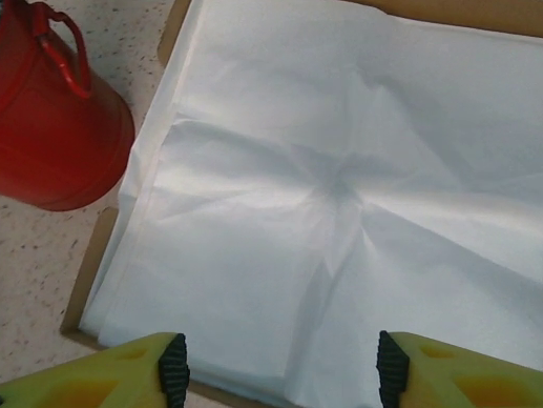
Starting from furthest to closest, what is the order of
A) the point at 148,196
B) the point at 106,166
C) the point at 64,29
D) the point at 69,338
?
the point at 64,29 → the point at 106,166 → the point at 148,196 → the point at 69,338

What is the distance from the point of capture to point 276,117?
0.676 ft

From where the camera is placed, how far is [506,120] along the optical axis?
0.629 feet

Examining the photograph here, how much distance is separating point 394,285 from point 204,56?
0.498 feet

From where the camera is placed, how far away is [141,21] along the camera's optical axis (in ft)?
0.942

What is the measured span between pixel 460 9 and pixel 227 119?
128 millimetres

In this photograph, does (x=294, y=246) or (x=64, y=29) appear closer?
(x=294, y=246)

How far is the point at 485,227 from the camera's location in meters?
0.183

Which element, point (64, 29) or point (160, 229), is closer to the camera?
point (160, 229)

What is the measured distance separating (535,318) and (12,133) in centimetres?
23.9

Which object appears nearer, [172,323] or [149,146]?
[172,323]

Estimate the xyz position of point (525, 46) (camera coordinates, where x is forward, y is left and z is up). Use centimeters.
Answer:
(19.8, -12.5, 7.7)

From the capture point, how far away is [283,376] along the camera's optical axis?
0.582ft

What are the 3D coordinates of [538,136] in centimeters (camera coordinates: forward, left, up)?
(18.8, -12.4, 3.2)

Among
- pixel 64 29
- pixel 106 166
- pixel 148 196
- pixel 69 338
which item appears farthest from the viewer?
pixel 64 29

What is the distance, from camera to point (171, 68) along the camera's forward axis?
221 mm

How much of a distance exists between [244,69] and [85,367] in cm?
17.3

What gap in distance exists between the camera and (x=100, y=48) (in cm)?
28.6

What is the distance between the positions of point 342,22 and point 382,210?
10.0 centimetres

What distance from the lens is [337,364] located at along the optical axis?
176 millimetres

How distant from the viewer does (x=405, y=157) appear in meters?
0.190

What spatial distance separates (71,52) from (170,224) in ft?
0.320

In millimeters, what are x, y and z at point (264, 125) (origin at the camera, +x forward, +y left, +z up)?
(207, 4, 39)
